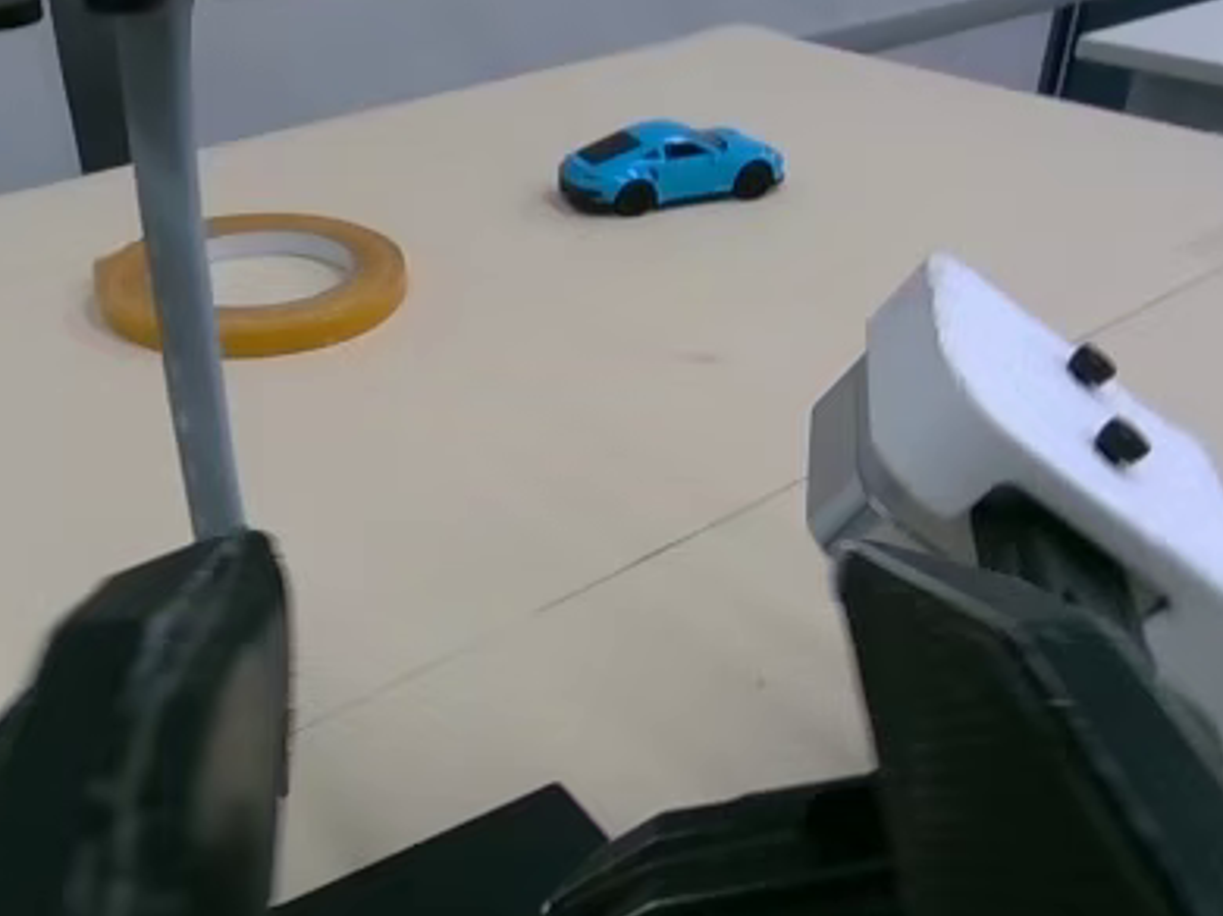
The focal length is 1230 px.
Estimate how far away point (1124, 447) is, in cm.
12.8
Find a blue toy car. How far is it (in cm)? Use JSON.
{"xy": [647, 164], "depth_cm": 52.6}
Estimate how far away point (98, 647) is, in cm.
7.0
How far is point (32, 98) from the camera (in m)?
0.696
